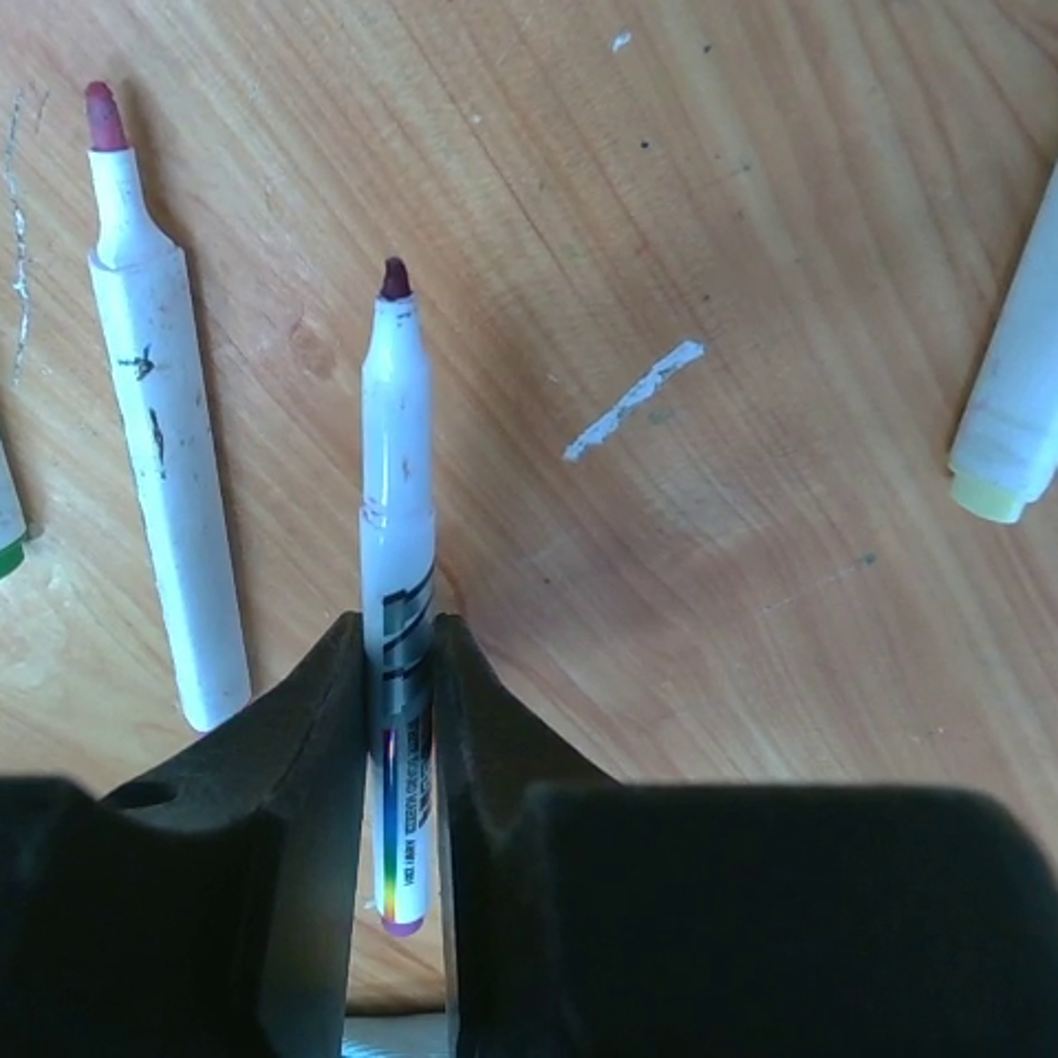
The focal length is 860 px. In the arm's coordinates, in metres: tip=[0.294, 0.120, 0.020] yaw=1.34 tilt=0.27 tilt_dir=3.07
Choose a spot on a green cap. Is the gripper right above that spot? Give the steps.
Green cap: pixel (981, 497)
Where the gripper would land: (401, 636)
Gap right in the picture ~ 0.085 m
Gap up in the picture ~ 0.034 m
Picture right, in the arm's axes = (cos(yaw), sin(yaw)) = (cos(1.34), sin(1.34)) = (0.229, 0.973)
Picture up, in the arm's axes = (-sin(yaw), cos(yaw)) = (-0.973, 0.229)
Move = gap right * picture right + gap up * picture up = 0.085 * (0.229, 0.973) + 0.034 * (-0.973, 0.229) = (-0.014, 0.090) m
Target = tip + move = (0.294, 0.120) + (-0.014, 0.090) = (0.280, 0.210) m
Distance to move = sqrt((-0.014)**2 + 0.090**2) = 0.091 m
Lined up (within 0.02 m)? 0.091 >= 0.02, so no
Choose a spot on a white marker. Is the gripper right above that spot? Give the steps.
White marker: pixel (139, 265)
Where the gripper would land: (401, 636)
Gap right in the picture ~ -0.032 m
Gap up in the picture ~ 0.065 m
Picture right, in the arm's axes = (cos(yaw), sin(yaw)) = (cos(1.34), sin(1.34)) = (0.229, 0.973)
Picture up, in the arm's axes = (-sin(yaw), cos(yaw)) = (-0.973, 0.229)
Move = gap right * picture right + gap up * picture up = -0.032 * (0.229, 0.973) + 0.065 * (-0.973, 0.229) = (-0.071, -0.016) m
Target = tip + move = (0.294, 0.120) + (-0.071, -0.016) = (0.223, 0.104) m
Distance to move = sqrt((-0.071)**2 + (-0.016)**2) = 0.073 m
Lined up (within 0.02 m)? 0.073 >= 0.02, so no
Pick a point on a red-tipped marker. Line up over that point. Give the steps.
Red-tipped marker: pixel (104, 120)
Where the gripper would land: (401, 636)
Gap right in the picture ~ -0.034 m
Gap up in the picture ~ 0.082 m
Picture right, in the arm's axes = (cos(yaw), sin(yaw)) = (cos(1.34), sin(1.34)) = (0.229, 0.973)
Picture up, in the arm's axes = (-sin(yaw), cos(yaw)) = (-0.973, 0.229)
Move = gap right * picture right + gap up * picture up = -0.034 * (0.229, 0.973) + 0.082 * (-0.973, 0.229) = (-0.088, -0.014) m
Target = tip + move = (0.294, 0.120) + (-0.088, -0.014) = (0.206, 0.106) m
Distance to move = sqrt((-0.088)**2 + (-0.014)**2) = 0.089 m
Lined up before the move (within 0.02 m)? 0.089 >= 0.02, so no
